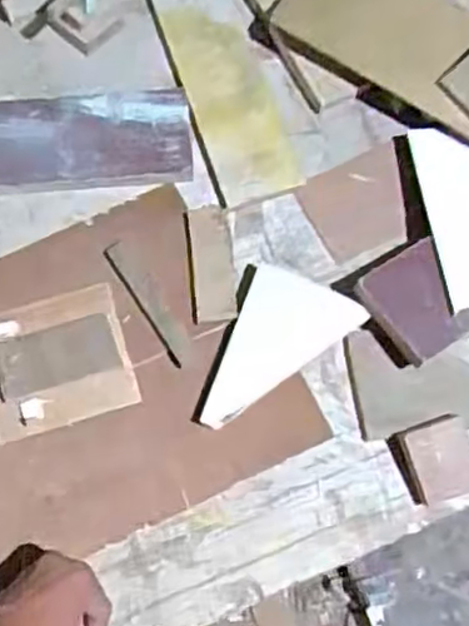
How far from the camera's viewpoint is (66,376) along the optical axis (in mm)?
649

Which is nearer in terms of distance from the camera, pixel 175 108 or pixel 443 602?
pixel 175 108

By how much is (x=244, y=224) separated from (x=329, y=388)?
173 millimetres

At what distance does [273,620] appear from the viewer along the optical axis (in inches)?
50.40

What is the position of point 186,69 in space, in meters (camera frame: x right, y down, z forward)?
(-0.049, -0.249, 0.783)

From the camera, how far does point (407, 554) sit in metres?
1.233

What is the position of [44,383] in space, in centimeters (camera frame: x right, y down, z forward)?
(-16.4, 6.1, 64.5)

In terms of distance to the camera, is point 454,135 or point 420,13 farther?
point 420,13

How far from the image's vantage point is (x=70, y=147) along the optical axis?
722 millimetres

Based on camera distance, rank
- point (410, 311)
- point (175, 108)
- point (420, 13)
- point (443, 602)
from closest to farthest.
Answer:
point (410, 311), point (175, 108), point (420, 13), point (443, 602)

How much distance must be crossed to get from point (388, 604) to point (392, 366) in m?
0.668

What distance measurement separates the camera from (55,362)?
65.3 centimetres

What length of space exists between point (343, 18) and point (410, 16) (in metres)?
0.070

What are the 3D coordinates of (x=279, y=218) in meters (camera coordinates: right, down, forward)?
(0.042, -0.090, 0.730)

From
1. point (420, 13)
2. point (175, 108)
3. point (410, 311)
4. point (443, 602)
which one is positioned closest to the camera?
point (410, 311)

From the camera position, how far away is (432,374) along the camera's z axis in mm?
693

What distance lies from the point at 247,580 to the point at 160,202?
350mm

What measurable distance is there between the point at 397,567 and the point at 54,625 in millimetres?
814

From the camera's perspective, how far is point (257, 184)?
2.408 ft

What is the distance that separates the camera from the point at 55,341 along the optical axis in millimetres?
663

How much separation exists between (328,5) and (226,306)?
0.361 metres

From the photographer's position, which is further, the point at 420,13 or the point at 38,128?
the point at 420,13

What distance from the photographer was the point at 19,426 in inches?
25.17
